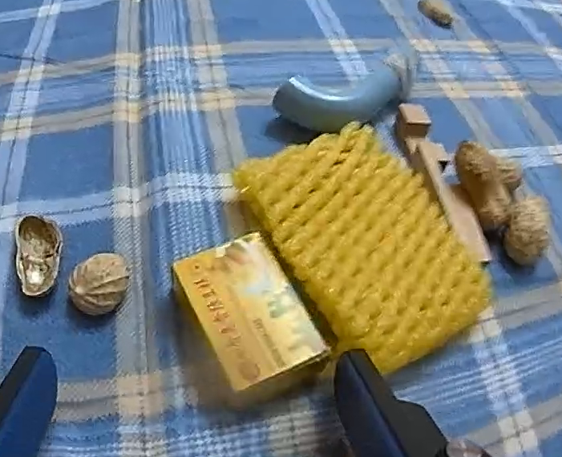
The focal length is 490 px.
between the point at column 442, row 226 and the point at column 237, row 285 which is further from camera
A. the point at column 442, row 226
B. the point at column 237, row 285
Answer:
A.
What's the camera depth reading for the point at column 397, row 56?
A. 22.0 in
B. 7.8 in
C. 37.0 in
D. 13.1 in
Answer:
B.
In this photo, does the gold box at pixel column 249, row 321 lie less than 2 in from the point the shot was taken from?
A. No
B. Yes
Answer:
A.
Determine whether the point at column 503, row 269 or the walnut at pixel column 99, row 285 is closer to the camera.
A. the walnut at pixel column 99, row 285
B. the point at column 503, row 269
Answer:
A.
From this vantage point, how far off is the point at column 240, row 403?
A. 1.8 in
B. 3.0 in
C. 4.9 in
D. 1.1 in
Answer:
C.
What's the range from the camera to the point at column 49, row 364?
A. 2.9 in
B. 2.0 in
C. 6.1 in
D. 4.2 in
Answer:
D.
